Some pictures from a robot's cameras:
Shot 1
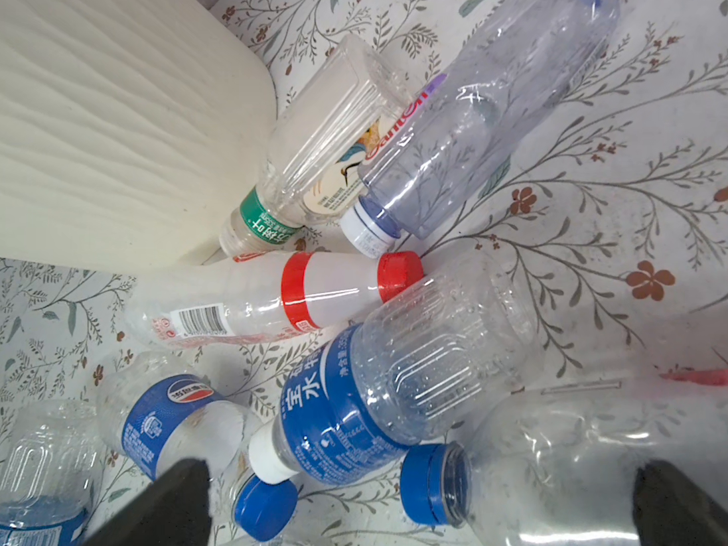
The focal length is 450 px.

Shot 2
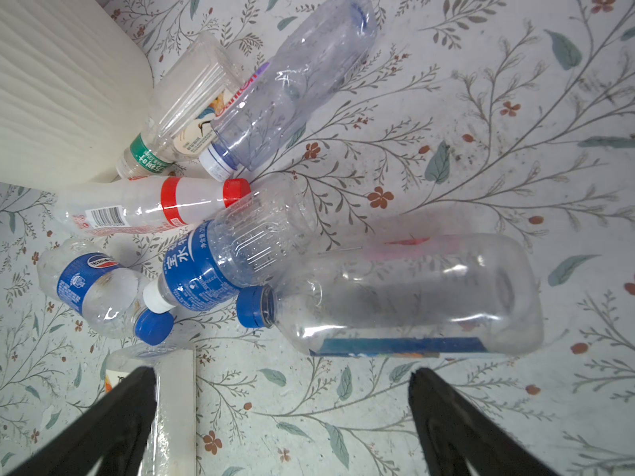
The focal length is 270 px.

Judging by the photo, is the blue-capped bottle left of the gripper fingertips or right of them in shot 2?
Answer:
left
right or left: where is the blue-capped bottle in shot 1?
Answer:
right
